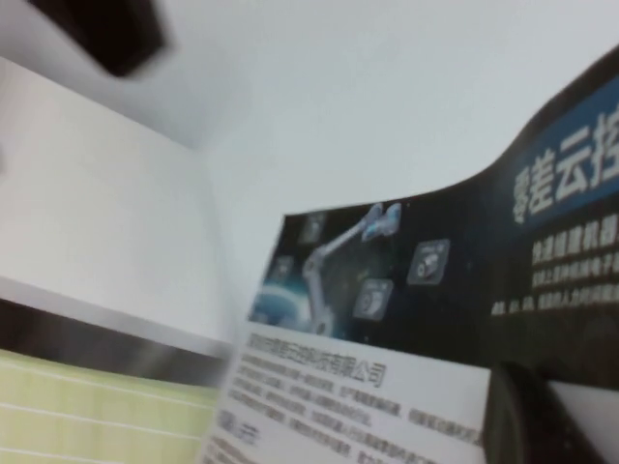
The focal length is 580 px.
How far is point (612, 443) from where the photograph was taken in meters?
0.09

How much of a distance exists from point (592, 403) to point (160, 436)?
1.477 ft

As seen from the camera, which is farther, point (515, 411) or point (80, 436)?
point (80, 436)

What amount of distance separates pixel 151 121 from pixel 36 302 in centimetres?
37.8

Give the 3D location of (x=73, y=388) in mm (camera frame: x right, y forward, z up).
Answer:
(-182, 470, -119)

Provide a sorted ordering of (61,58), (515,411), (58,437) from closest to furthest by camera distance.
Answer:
(515,411)
(58,437)
(61,58)

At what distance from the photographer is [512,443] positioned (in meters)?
0.10

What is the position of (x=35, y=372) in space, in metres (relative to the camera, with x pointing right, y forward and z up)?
(-0.206, 0.456, -0.103)

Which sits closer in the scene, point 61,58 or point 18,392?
point 18,392

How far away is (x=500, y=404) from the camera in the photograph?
109 millimetres

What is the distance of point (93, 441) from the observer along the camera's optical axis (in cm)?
44.8

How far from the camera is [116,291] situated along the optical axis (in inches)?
22.93

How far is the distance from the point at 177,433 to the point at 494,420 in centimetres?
43.6

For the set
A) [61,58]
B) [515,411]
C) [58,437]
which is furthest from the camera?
[61,58]

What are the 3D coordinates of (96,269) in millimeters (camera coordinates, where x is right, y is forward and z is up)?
(-205, 586, -30)

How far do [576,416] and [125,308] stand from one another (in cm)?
52.7

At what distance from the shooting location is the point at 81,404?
1.524ft

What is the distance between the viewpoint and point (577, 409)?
0.10 metres

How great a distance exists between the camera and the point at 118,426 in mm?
472

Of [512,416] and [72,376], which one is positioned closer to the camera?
[512,416]

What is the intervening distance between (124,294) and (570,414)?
1.771ft

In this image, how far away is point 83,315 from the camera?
0.55 m
